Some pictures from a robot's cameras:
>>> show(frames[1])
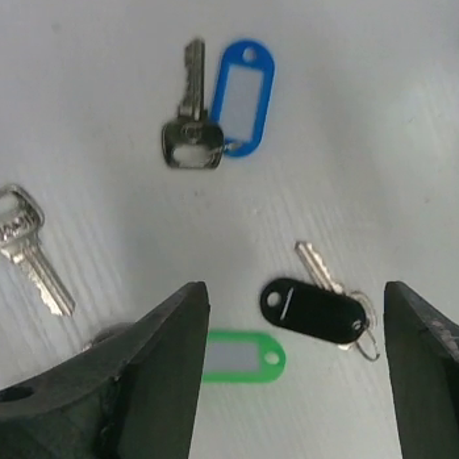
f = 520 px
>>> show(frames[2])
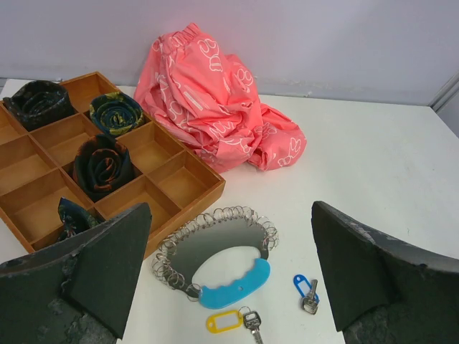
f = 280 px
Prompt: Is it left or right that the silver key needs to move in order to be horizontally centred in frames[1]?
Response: Right

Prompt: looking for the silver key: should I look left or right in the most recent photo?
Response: Right

